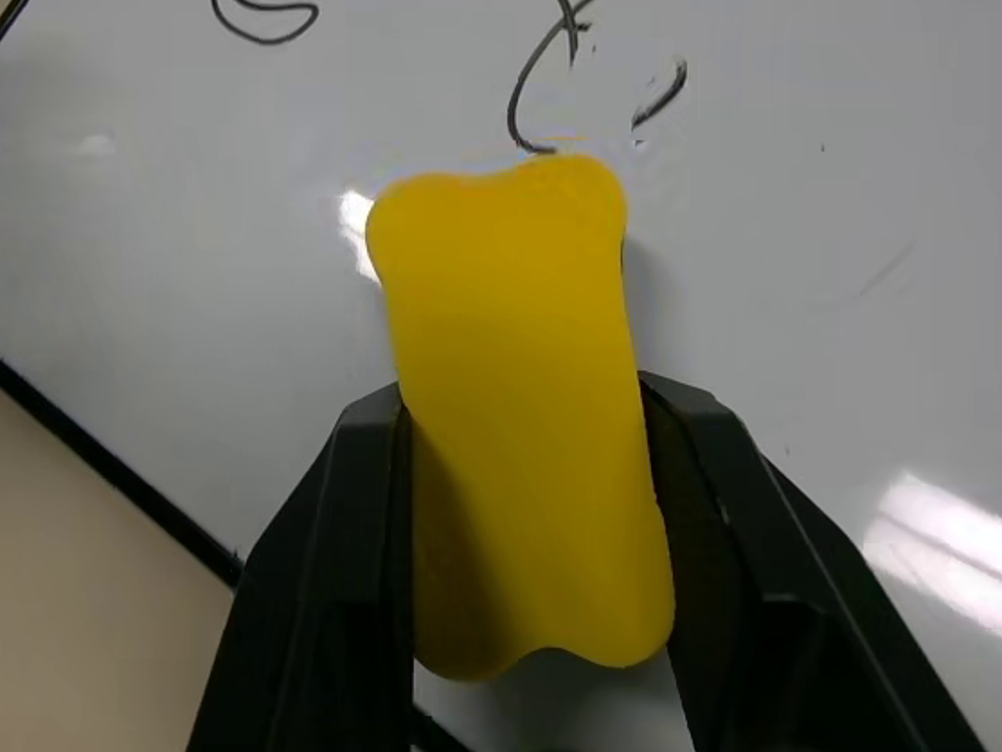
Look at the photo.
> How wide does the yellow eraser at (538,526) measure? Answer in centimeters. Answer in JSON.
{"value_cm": 2.8}
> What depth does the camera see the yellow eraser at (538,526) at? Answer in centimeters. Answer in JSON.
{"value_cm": 8.3}
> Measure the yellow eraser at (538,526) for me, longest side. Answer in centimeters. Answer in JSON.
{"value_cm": 6.1}
